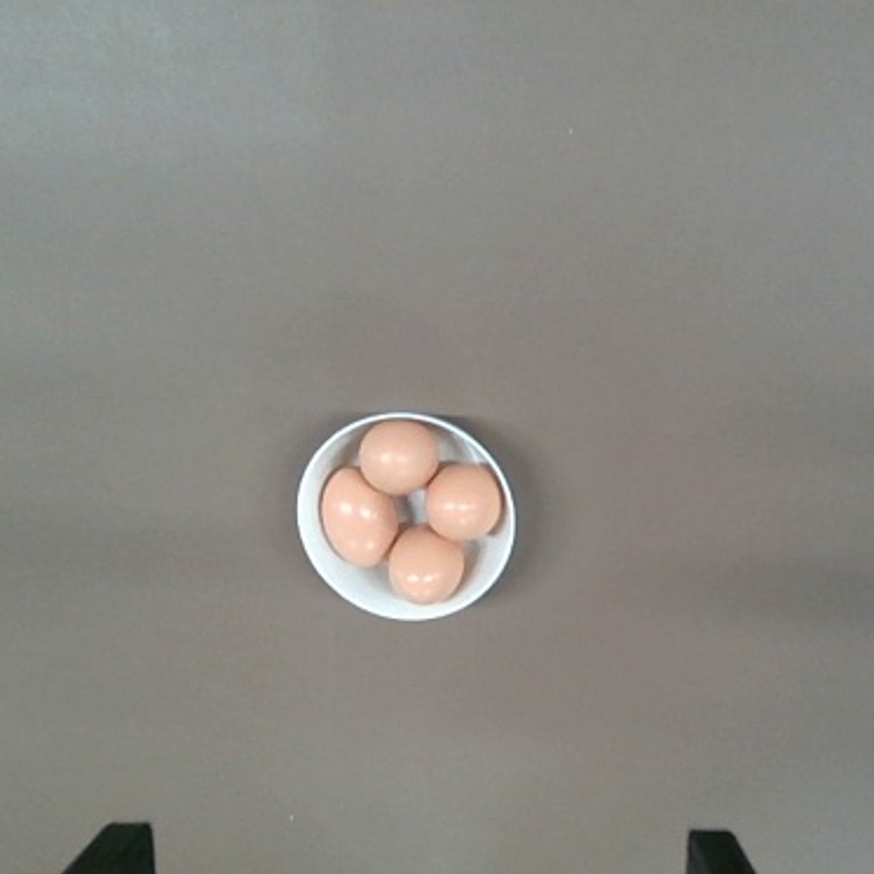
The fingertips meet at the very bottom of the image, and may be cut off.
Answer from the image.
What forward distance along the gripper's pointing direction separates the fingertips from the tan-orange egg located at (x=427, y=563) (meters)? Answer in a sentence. The forward offset of the tan-orange egg located at (x=427, y=563) from the gripper's fingertips along the approach axis is 0.331 m.
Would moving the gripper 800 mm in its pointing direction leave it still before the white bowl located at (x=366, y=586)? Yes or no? No.
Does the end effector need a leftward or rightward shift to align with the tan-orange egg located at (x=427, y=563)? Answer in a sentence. To grasp the tan-orange egg located at (x=427, y=563), the jaws have to slide left.
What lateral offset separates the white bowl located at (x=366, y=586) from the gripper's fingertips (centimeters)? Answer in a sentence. The left-right offset of the white bowl located at (x=366, y=586) with respect to the end effector is 5.6 cm to the left.
